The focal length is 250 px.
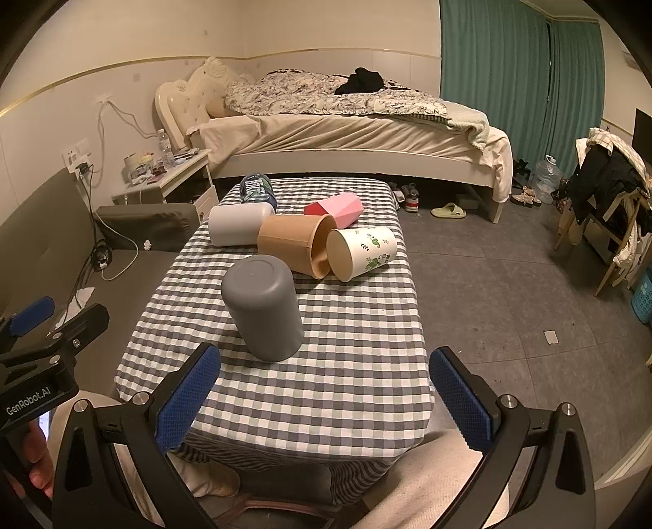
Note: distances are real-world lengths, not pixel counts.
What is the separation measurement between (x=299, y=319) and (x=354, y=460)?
6.14 inches

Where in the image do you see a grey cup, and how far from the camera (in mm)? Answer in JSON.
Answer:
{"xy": [263, 307], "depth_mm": 206}

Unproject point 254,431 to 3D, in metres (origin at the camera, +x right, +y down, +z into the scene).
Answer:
(-0.069, 0.155, 0.204)

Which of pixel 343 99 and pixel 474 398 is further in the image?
pixel 343 99

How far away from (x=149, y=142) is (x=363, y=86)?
4.920 ft

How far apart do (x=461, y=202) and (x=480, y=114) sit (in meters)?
0.62

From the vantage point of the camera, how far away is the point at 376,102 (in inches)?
43.07

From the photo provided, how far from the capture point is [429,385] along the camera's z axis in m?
0.23

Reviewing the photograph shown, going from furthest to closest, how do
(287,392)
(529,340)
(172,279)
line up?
(529,340) → (172,279) → (287,392)

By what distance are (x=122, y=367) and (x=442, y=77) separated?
3173 mm

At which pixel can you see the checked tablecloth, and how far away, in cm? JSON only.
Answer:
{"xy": [346, 366], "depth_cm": 25.5}

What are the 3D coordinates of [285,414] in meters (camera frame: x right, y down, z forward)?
(-0.039, 0.140, 0.218)

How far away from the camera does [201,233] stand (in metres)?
0.45

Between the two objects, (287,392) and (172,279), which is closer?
(287,392)

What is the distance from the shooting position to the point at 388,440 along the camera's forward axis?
0.19 metres

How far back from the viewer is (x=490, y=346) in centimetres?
76.9

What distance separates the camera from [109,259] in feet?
2.40

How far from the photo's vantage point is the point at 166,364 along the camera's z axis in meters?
0.25

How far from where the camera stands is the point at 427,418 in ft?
0.67

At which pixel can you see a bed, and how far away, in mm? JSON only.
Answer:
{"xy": [346, 134], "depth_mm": 1179}
